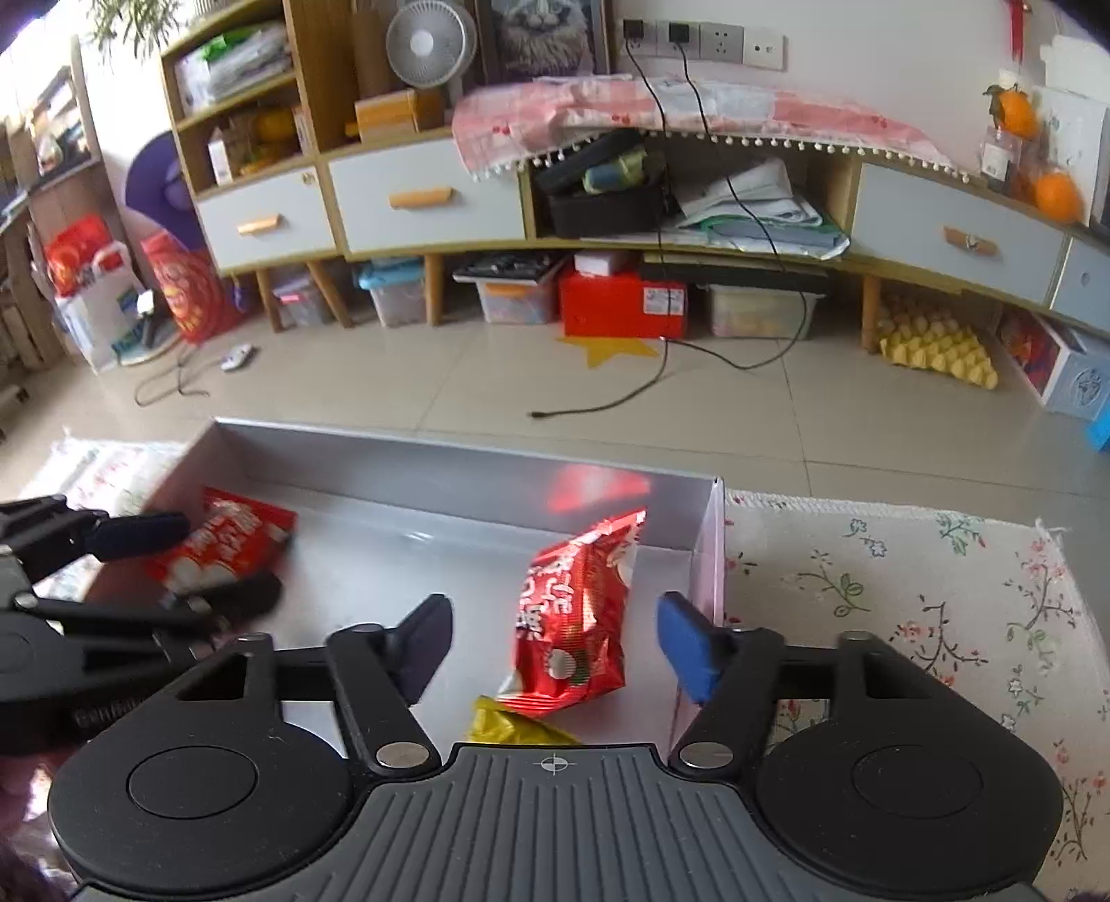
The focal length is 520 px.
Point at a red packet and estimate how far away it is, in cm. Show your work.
Position in the image: (576, 587)
Edge pixels: (518, 604), (623, 617)
Span in the image = √((623 - 518)² + (617 - 604)²) = 106 px
True span ≈ 3.5 cm
Distance from the camera = focal length · true span / span in the image = 520 · 3.5 / 106 = 17.2 cm
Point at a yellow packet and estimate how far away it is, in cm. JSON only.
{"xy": [494, 724], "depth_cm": 14.8}
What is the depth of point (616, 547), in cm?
18.0
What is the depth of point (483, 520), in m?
0.226
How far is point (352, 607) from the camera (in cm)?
20.3
